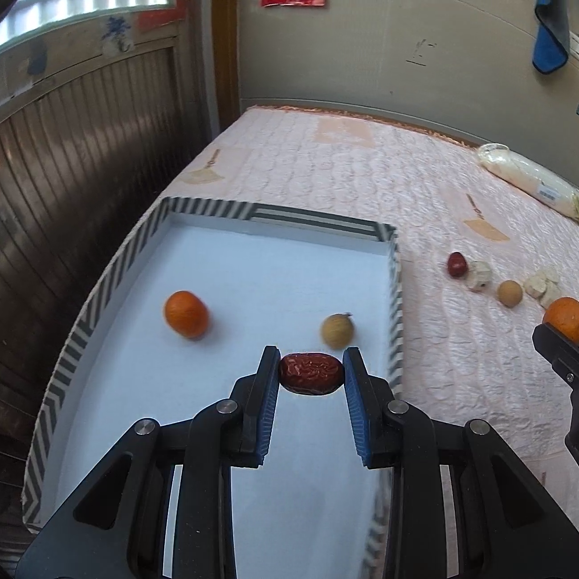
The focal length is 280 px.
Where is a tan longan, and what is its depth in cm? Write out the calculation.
Position in the image: (337, 330)
Edge pixels: (337, 313), (337, 349)
Span in the image = 349 − 313 = 36 px
Physical span ≈ 2.5 cm
Distance from the camera = focal length × physical span ÷ span in the image = 280 × 2.5 ÷ 36 = 19.4 cm
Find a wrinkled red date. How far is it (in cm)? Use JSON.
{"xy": [310, 373], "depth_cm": 10.8}
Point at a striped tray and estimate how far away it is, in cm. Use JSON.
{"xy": [91, 303], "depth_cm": 15.9}
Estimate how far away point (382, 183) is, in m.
0.331
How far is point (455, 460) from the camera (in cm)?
6.0
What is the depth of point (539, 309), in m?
0.227
